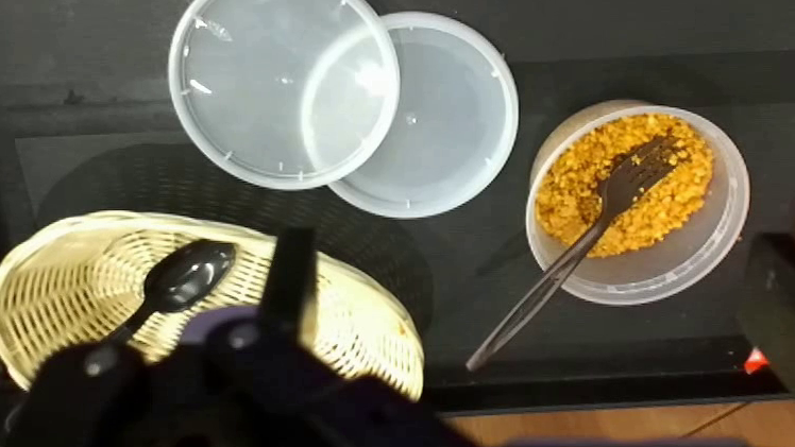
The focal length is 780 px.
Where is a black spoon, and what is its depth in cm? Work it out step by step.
Location: (188, 276)
Edge pixels: (156, 265), (186, 309)
Span in the image = √((186 - 156)² + (309 - 265)²) = 53 px
Actual span ≈ 3.1 cm
Depth = focal length × actual span / span in the image = 780 × 3.1 / 53 = 45.6 cm
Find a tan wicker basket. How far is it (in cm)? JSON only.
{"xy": [65, 303], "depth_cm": 45.0}
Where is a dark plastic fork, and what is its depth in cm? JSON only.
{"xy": [581, 243], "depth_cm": 42.5}
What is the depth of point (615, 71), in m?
0.423
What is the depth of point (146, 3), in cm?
39.8
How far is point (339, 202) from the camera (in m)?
0.452
